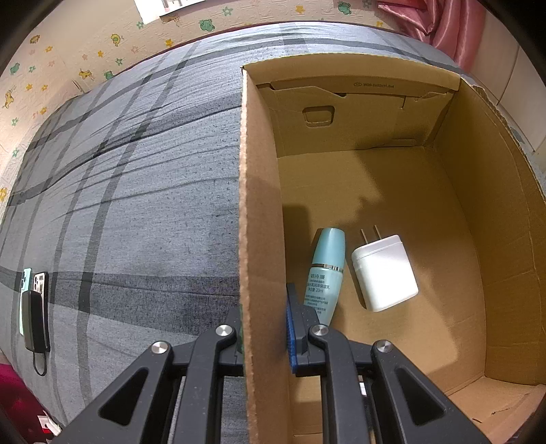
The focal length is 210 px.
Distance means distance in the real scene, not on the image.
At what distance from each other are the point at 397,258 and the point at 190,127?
0.32 metres

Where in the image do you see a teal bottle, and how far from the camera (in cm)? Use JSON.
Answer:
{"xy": [326, 270], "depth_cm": 14.7}

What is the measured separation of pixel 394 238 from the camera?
14.6 centimetres

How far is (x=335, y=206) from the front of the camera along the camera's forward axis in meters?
0.19

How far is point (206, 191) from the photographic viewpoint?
22.0 centimetres

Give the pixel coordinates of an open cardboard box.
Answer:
[494, 221]

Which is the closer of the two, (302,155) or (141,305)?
(141,305)

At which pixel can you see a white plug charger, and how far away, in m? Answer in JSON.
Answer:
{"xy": [384, 271], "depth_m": 0.138}

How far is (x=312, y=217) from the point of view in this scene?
0.19 m

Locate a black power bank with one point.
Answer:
[32, 307]

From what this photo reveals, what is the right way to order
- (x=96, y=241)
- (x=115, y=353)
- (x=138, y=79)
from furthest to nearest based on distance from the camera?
1. (x=138, y=79)
2. (x=96, y=241)
3. (x=115, y=353)

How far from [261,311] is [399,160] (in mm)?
224

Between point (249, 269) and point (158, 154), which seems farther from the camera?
point (158, 154)

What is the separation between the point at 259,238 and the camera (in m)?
0.08

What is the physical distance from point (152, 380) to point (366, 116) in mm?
243

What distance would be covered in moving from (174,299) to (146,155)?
0.23m

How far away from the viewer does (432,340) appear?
129 millimetres

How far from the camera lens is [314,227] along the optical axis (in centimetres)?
18.6

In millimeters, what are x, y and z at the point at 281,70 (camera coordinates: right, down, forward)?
(10, -129, 126)

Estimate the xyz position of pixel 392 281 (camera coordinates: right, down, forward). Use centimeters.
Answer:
(9.2, 3.4, 13.5)

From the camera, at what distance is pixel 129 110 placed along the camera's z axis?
1.152 ft
